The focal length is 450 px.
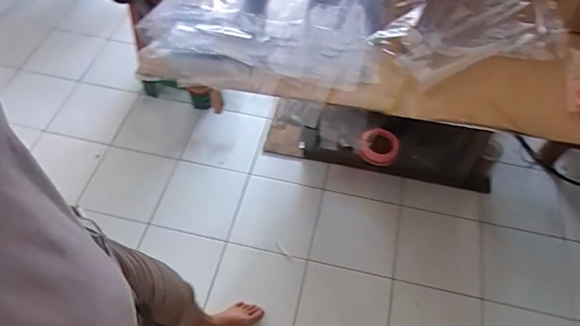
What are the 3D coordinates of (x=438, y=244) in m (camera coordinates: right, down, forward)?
(0.557, 0.306, 1.667)

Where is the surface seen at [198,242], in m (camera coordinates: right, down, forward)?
(-0.340, 0.297, 1.657)

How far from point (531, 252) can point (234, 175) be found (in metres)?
1.18

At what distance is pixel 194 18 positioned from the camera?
90.9cm

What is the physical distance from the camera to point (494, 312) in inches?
60.13

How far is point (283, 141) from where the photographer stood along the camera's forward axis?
191.3 cm

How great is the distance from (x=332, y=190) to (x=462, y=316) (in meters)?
0.65

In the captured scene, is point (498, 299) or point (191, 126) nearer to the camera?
point (498, 299)

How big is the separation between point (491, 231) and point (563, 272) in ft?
0.91

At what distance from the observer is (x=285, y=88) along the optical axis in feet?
2.75

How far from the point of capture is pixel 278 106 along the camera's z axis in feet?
6.24

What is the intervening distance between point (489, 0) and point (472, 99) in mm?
314

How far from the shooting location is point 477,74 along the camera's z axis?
33.08 inches

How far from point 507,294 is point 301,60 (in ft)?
3.95

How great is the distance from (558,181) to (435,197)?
0.55 m

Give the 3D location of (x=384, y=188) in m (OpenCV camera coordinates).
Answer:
(0.378, 0.101, 1.781)

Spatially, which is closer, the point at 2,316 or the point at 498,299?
the point at 2,316

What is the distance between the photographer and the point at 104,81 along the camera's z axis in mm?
2434

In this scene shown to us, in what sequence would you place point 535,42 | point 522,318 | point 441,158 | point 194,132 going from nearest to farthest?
point 535,42 < point 522,318 < point 441,158 < point 194,132

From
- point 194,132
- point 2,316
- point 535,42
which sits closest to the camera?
point 2,316

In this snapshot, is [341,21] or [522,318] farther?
[522,318]

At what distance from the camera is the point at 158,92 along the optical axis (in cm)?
206.3

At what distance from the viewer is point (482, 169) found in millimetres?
1740
